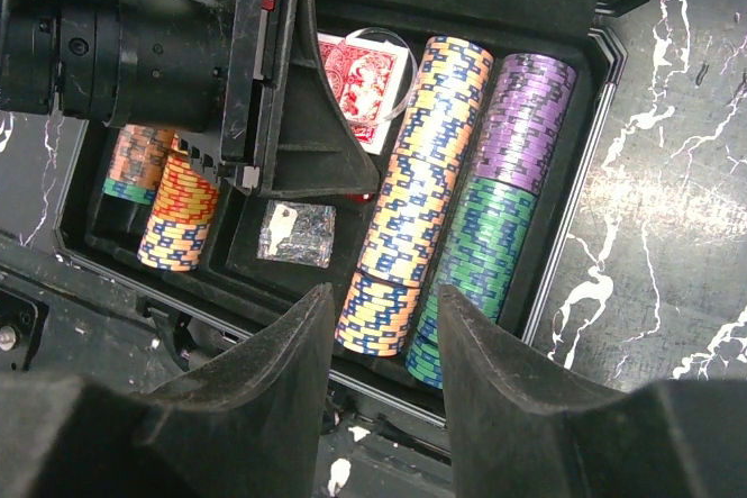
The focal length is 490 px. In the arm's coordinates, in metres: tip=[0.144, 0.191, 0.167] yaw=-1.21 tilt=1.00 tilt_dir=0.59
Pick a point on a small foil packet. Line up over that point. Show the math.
Small foil packet: pixel (298, 233)
Where the gripper would land: (466, 286)
Gap right in the picture ≈ -0.108 m
Gap up in the picture ≈ 0.036 m
Picture right, in the arm's axes = (cos(yaw), sin(yaw)) = (cos(-1.21), sin(-1.21)) = (0.353, -0.936)
Picture up, in the arm's axes = (-sin(yaw), cos(yaw)) = (0.936, 0.353)
Move = gap right * picture right + gap up * picture up = -0.108 * (0.353, -0.936) + 0.036 * (0.936, 0.353) = (-0.004, 0.114) m
Goal = tip + move = (0.144, 0.191) + (-0.004, 0.114) = (0.140, 0.305) m
Length of the move = sqrt((-0.004)^2 + 0.114^2) = 0.114 m
Lined up to begin with (within 0.02 m)? 0.114 >= 0.02, so no
